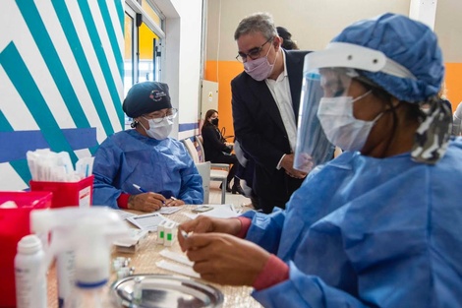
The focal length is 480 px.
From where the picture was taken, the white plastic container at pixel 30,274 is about 32.7 inches away.
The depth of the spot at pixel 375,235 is 35.2 inches.
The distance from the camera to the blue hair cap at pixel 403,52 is 37.3 inches.
